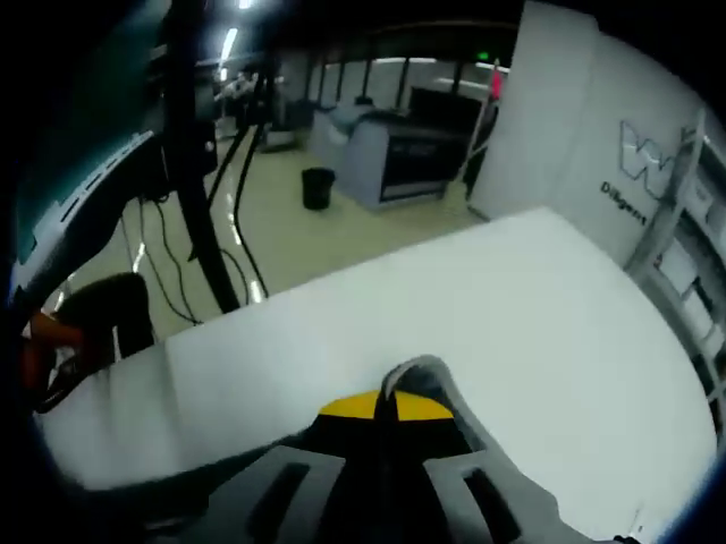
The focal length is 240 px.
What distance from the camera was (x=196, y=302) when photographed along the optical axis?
1.044 meters

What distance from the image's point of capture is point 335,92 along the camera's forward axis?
143.75 inches

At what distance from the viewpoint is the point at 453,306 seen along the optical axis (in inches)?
8.21

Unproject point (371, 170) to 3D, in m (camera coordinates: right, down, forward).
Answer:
(-0.045, -0.838, 1.637)

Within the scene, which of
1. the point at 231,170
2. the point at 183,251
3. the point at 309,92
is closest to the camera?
the point at 183,251

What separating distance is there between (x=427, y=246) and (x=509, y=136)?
2.117m

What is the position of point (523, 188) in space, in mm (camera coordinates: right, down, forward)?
(1296, -848, 1735)

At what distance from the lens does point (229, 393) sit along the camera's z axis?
122 mm

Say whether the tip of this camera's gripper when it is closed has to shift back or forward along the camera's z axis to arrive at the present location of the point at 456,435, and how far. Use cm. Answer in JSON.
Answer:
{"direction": "back", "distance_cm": 5.7}

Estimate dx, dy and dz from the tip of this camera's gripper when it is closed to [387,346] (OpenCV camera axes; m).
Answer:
(-0.004, -0.010, 0.042)

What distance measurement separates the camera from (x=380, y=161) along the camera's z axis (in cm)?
154.3

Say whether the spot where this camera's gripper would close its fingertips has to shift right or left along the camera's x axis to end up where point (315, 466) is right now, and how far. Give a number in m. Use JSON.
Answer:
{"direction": "left", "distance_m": 0.029}

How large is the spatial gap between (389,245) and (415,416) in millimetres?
1562

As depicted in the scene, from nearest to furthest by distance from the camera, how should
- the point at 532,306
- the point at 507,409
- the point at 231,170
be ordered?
1. the point at 507,409
2. the point at 532,306
3. the point at 231,170

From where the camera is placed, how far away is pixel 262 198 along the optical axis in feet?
6.282

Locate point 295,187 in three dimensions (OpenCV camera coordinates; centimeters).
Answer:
(-80.1, -94.1, 211.7)

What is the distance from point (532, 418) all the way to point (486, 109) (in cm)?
229.4

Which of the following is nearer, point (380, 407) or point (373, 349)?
point (380, 407)

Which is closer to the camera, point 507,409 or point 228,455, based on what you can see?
point 228,455

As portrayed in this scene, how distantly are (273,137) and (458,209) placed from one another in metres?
2.846

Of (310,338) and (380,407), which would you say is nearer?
(380,407)

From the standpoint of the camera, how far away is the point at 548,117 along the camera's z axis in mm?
1232

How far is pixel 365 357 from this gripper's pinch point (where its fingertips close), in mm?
39

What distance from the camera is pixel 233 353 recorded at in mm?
143

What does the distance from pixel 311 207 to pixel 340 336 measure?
1.796m

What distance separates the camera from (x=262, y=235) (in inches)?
60.49

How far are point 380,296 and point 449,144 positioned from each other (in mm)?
2041
